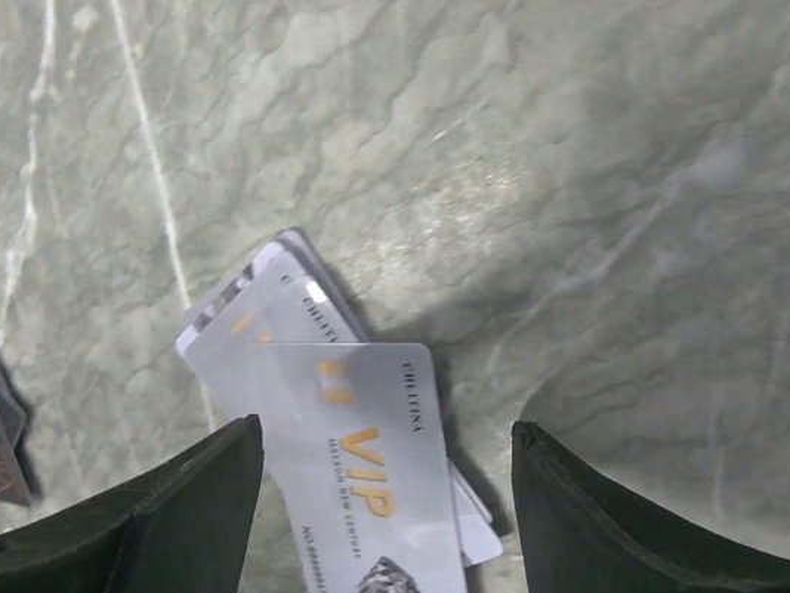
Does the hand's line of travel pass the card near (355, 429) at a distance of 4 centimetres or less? yes
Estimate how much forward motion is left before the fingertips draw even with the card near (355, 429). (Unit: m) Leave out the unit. 0.010
